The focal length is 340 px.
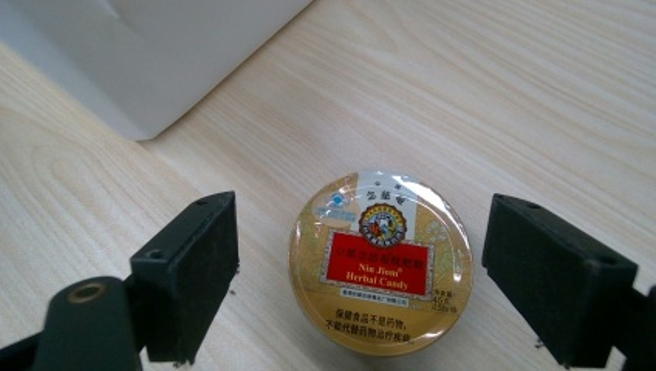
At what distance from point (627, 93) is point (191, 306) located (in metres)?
0.23

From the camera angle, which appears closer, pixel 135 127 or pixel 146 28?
pixel 146 28

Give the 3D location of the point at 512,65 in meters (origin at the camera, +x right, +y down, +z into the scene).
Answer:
(0.105, -0.068, 0.190)

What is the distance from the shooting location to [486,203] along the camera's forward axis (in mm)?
160

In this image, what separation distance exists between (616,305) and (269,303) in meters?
0.12

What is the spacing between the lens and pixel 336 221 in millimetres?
131

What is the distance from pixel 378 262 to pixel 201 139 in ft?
0.36

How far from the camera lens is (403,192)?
13.5 cm

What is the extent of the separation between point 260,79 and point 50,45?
97mm

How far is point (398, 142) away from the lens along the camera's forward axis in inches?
6.76

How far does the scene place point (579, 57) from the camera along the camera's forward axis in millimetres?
192

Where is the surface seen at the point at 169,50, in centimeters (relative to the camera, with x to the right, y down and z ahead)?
(-6.6, -5.7, 14.0)

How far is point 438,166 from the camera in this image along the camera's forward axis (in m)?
0.17

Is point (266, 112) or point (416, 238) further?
point (266, 112)

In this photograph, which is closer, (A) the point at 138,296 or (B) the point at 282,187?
(A) the point at 138,296

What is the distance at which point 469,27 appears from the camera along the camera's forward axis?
0.660 feet

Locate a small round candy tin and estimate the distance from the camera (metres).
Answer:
(381, 262), 0.125 metres

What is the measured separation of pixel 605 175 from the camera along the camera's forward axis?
0.16 metres
